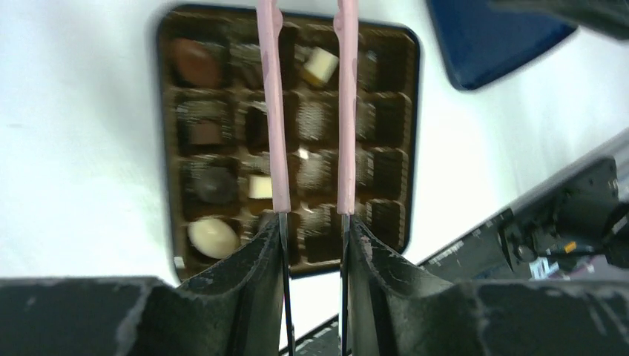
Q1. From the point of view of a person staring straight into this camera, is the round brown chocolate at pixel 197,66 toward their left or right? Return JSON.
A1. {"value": "right"}

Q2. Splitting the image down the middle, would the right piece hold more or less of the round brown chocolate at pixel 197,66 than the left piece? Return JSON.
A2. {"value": "less"}

